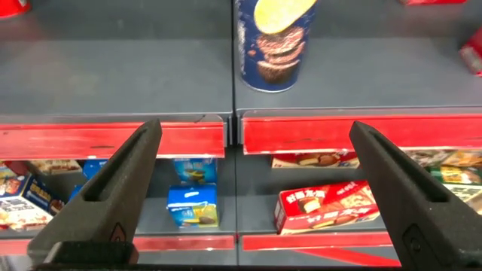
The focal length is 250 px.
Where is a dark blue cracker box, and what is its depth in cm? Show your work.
Pixel: (191, 199)
Edge pixels: (167, 207), (216, 205)
Apparent size = sqrt((216 - 167)**2 + (207 - 205)**2) = 49 px
Real size ~ 9.6 cm
Depth = focal length * real size / apparent size = 250 * 9.6 / 49 = 49.0 cm
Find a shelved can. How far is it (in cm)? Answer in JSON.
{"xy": [275, 21], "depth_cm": 22.3}
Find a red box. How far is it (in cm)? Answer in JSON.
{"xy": [315, 208], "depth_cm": 50.9}
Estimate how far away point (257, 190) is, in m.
0.64
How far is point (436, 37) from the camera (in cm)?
34.6
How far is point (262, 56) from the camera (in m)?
0.25
